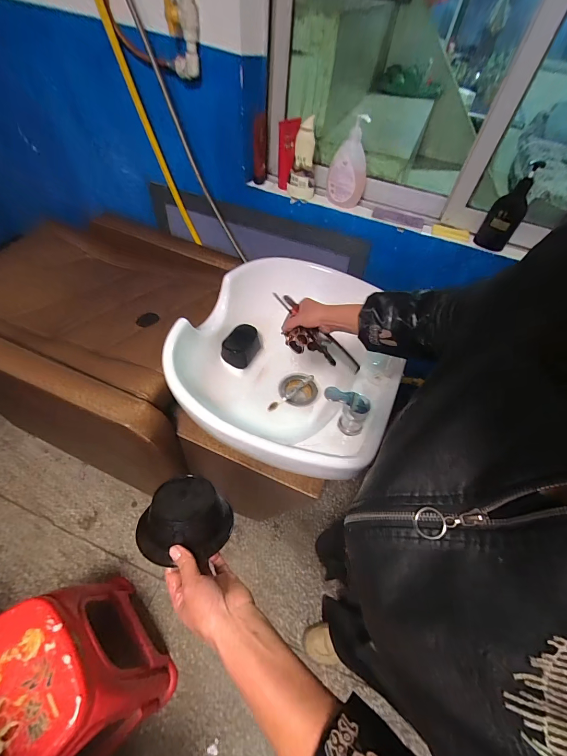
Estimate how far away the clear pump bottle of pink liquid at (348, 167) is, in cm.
84.7
